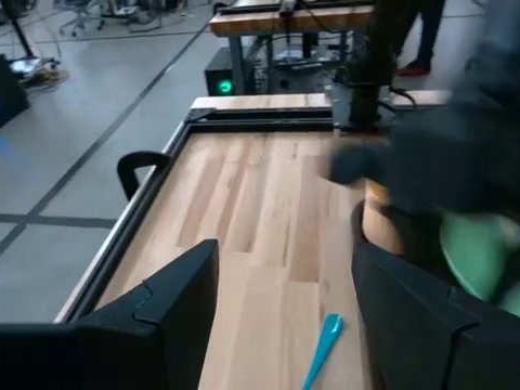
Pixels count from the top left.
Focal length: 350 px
Input: How far away along the pointing direction is the blue handle from the gripper fingertips?
Output: 0.219m.
Input: How far is the blue handle laterally from where the fingertips are?
Output: Right: 0.071m.
